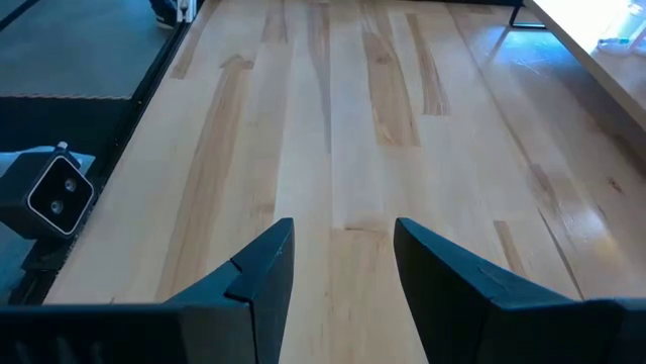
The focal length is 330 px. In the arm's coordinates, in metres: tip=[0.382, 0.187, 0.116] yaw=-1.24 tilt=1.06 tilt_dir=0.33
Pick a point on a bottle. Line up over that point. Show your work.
Bottle: at (618, 40)
Spot straight below the gripper: (338, 342)
Error right in the picture: about 0.310 m
Error up in the picture: about 0.290 m
Picture right, in the arm's axes = (cos(yaw), sin(yaw)) = (cos(-1.24), sin(-1.24)) = (0.325, -0.946)
Picture up, in the arm's axes = (-sin(yaw), cos(yaw)) = (0.946, 0.325)
Move = error right * picture right + error up * picture up = 0.310 * (0.325, -0.946) + 0.290 * (0.946, 0.325) = (0.375, -0.199) m
New position = tip + move = (0.382, 0.187) + (0.375, -0.199) = (0.757, -0.012) m
Distance to move = sqrt(0.375^2 + (-0.199)^2) = 0.425 m
Lined up already (within 0.02 m)? 0.425 >= 0.02, so no
